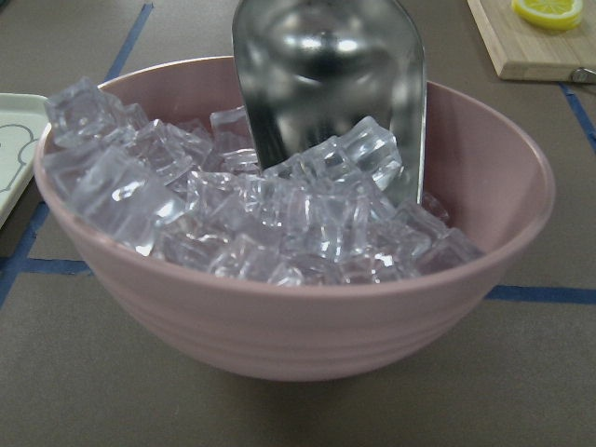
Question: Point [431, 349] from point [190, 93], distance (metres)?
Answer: 0.187

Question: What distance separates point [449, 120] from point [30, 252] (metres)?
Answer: 0.256

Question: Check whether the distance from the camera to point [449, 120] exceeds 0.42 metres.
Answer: Nope

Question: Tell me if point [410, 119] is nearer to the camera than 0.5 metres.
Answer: Yep

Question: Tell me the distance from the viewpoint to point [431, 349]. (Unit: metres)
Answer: 0.233

